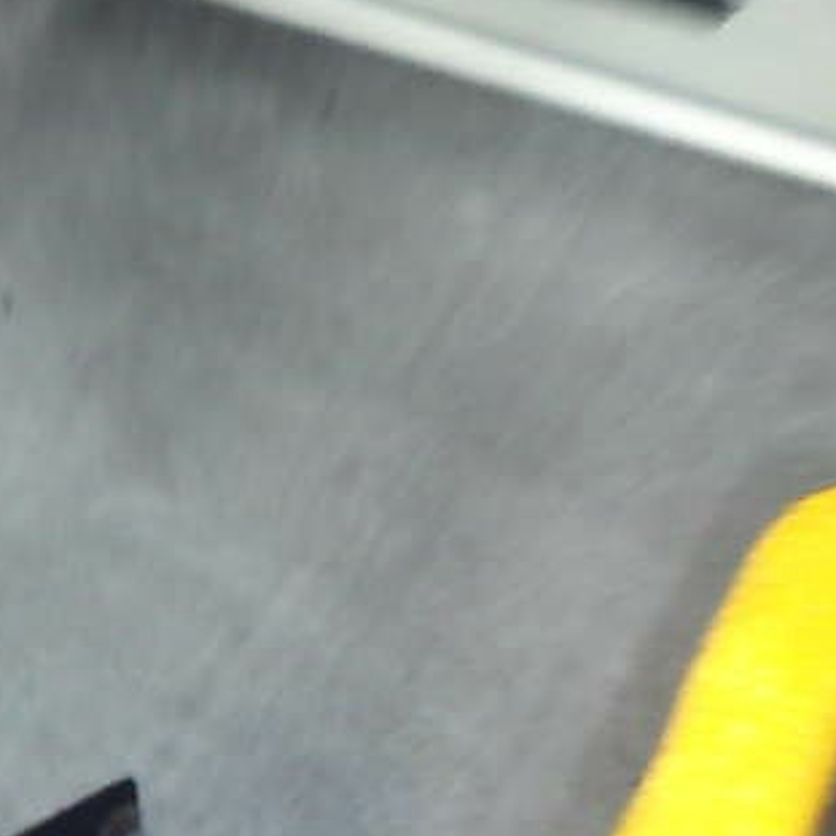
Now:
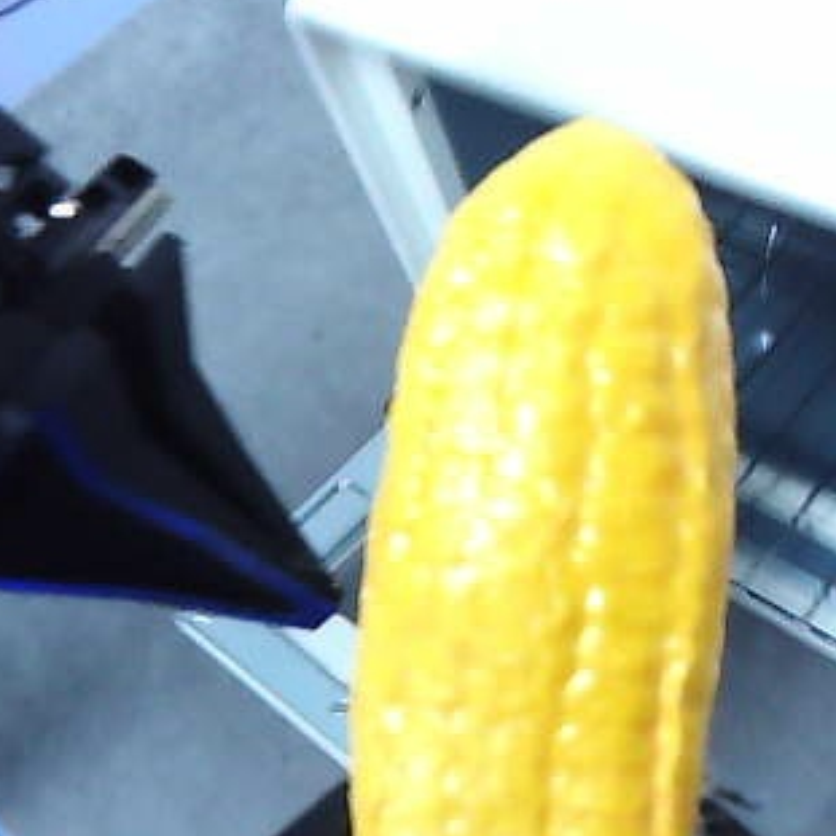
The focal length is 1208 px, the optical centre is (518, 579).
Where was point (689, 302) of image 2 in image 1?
moved
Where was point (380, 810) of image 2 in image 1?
moved
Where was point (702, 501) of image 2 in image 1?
moved
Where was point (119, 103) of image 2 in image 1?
out of view
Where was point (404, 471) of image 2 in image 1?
moved
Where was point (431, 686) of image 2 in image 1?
moved
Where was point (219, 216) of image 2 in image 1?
out of view
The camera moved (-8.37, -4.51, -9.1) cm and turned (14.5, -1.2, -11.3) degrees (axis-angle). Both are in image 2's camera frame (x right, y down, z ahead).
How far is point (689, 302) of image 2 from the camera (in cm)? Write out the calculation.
Same point in image 1: it moved, so can't triangulate
Depth by eye ≈ 10.7 cm
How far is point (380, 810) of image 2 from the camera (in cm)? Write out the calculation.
Same point in image 1: it moved, so can't triangulate
Depth by eye ≈ 10.8 cm
